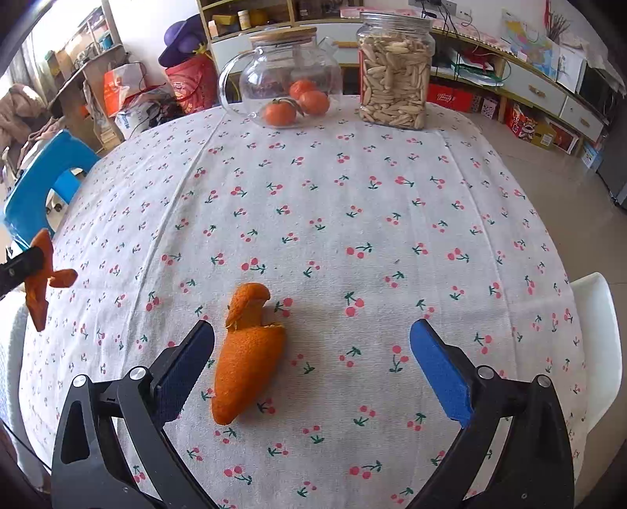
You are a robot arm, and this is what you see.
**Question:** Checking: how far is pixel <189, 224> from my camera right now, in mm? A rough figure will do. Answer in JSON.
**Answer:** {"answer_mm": 204}

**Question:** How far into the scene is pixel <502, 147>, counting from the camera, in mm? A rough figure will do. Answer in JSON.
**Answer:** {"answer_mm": 723}

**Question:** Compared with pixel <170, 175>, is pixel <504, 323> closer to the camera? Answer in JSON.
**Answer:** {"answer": true}

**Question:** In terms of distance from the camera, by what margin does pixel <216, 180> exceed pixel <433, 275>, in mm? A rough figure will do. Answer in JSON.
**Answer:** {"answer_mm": 74}

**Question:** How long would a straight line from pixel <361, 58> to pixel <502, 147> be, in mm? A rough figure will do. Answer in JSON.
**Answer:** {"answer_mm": 958}

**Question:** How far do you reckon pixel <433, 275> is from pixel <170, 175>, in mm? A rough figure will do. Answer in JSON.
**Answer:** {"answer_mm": 295}

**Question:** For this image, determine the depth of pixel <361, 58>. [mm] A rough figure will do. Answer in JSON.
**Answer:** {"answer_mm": 196}

